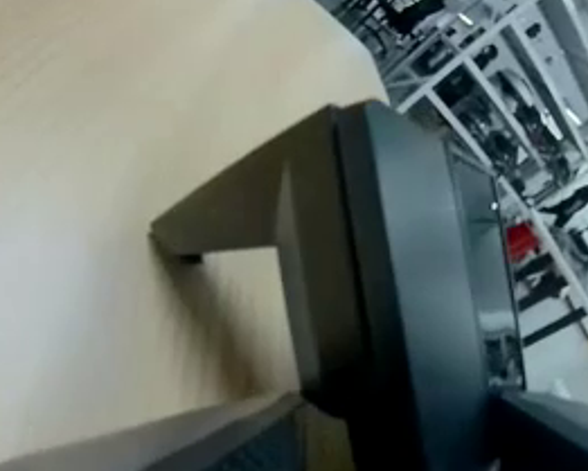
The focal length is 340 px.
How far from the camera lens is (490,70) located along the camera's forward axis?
7.379ft

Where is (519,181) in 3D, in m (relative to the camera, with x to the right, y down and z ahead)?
(2.115, -0.538, 2.734)

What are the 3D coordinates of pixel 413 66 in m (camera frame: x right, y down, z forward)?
(0.910, -1.398, 2.476)

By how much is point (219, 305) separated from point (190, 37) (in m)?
0.215

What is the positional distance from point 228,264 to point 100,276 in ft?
0.183

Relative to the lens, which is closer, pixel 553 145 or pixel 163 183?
pixel 163 183

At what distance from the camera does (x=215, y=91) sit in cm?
22.9

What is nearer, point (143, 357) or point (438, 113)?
point (143, 357)

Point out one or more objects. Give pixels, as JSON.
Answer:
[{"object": "phone", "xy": [413, 325]}]

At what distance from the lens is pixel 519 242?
2.872 metres

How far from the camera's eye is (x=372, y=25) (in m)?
3.879

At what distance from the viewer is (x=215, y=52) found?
0.259 meters

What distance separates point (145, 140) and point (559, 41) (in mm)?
3214

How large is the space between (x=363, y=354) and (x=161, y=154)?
135 millimetres

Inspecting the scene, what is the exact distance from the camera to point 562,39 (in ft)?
6.245

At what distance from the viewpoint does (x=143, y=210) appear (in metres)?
0.143

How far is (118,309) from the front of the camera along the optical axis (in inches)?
4.44

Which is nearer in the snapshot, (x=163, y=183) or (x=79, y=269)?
(x=79, y=269)
